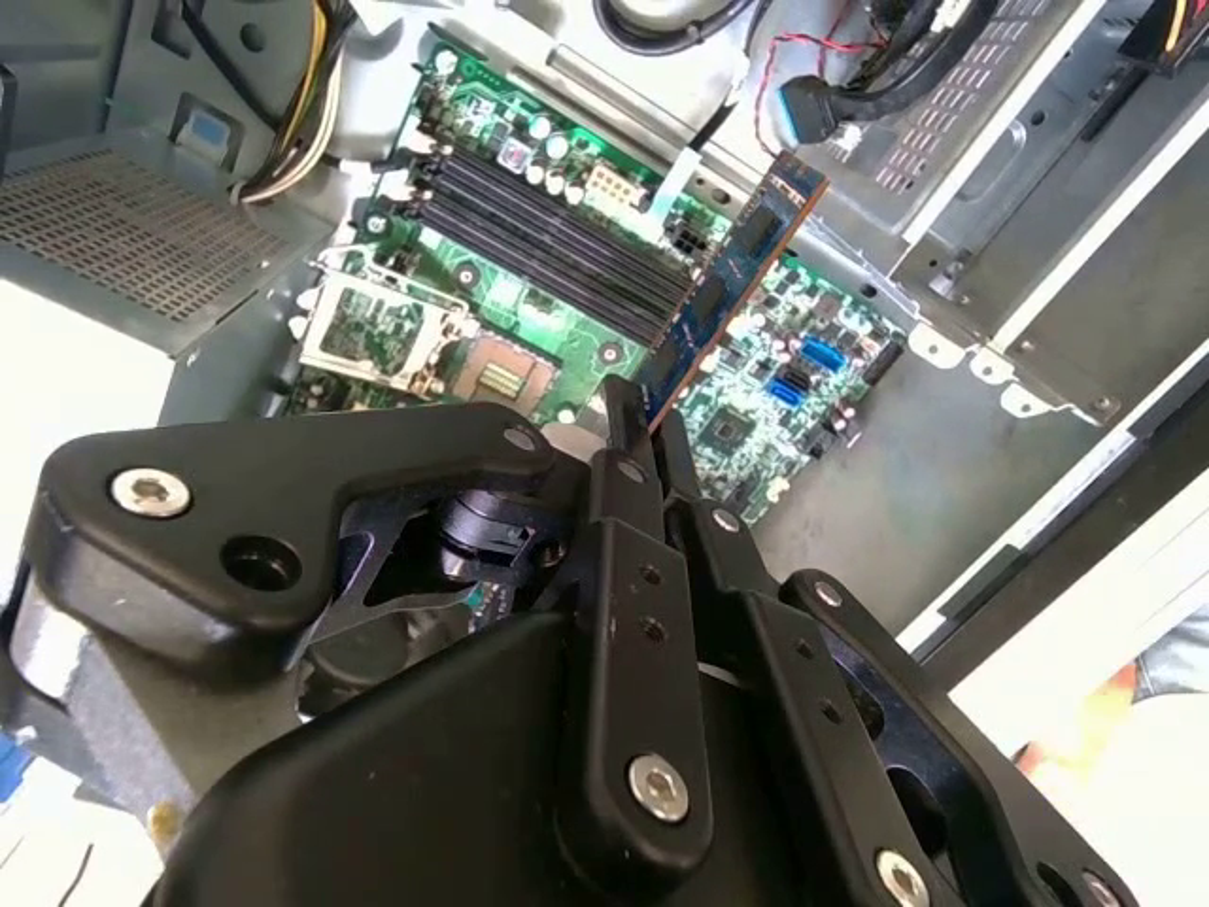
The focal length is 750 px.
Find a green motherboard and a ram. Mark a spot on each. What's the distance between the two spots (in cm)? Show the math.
Green motherboard: at (775, 407), depth: about 37.1 cm
Ram: at (733, 274), depth: about 14.6 cm
Offset in the image plane: about 6.1 cm
Depth offset = 37.1 - 14.6 = 22.5 cm
Distance = sqrt(offset in the image plane^2 + depth offset^2) = sqrt(6.1^2 + 22.5^2) = 23.3 cm
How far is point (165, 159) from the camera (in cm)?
29.8
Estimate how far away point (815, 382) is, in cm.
36.3
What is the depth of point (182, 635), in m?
0.06
